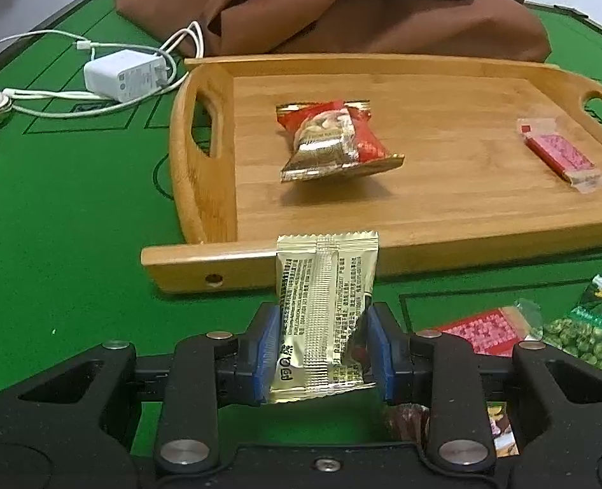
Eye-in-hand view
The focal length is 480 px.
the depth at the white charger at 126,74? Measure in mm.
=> about 364 millimetres
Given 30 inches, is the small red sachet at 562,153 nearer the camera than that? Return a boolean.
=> true
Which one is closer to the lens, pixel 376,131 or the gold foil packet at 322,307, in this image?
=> the gold foil packet at 322,307
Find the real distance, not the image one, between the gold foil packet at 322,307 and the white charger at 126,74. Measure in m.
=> about 0.308 metres
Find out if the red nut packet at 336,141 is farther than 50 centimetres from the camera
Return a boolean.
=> false
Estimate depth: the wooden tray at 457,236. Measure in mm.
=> about 219 millimetres
